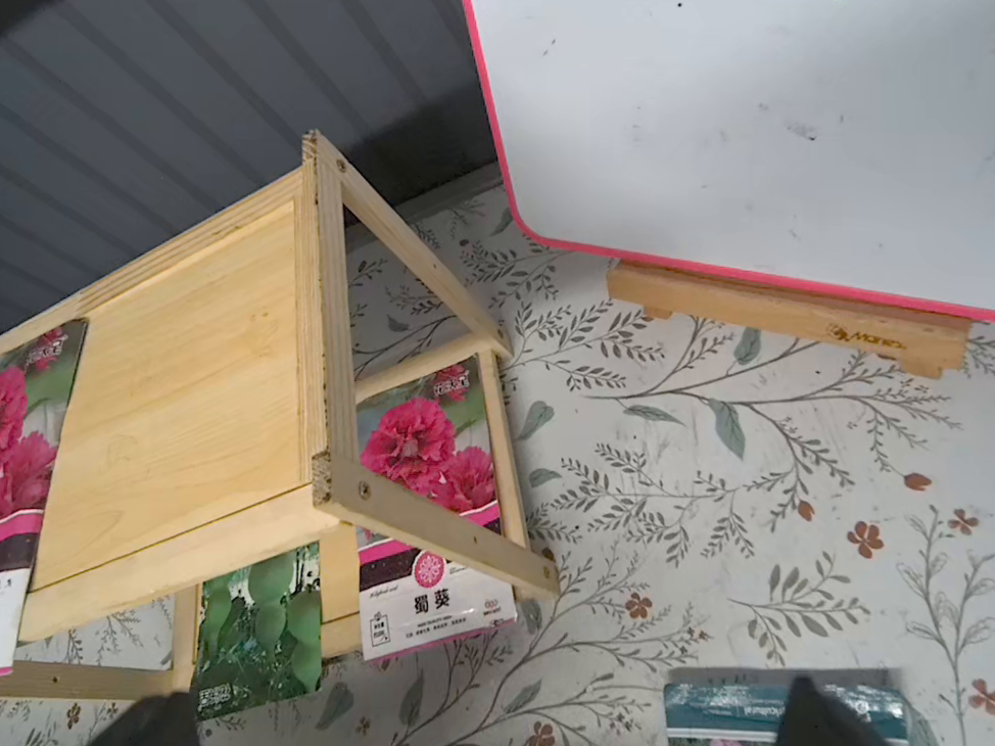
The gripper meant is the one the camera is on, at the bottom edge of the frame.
Input: Calculate the end-effector-frame translation, excluding approach, that aligns the gripper with the pink-edged whiteboard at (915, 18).
Output: 17.5cm to the right, 7.2cm up
Input: What is the remaining forward travel for the fingers to reach the pink-edged whiteboard?
Output: approx. 25.3cm
